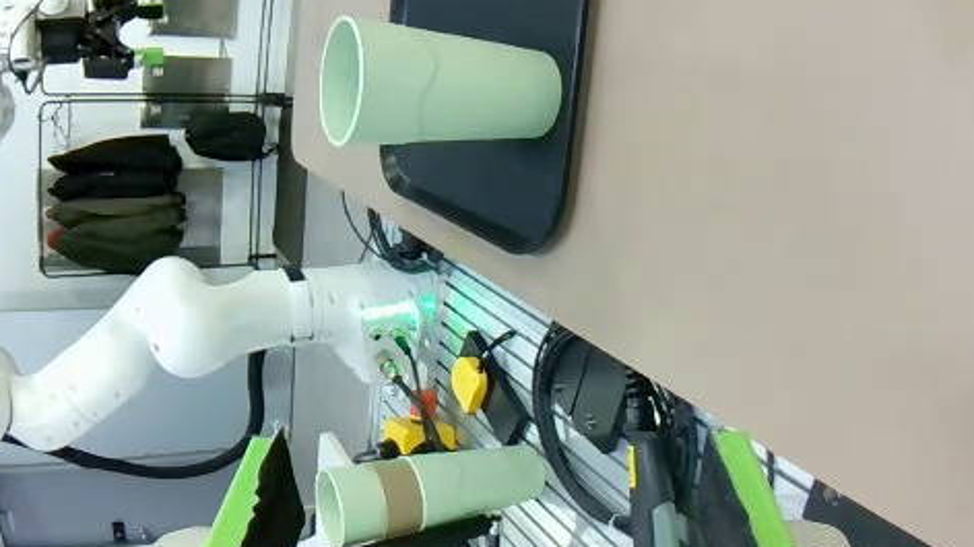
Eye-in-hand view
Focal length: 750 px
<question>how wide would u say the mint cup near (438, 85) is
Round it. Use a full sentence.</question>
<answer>From the image, the width of the mint cup near (438, 85) is estimated at 7 centimeters.</answer>
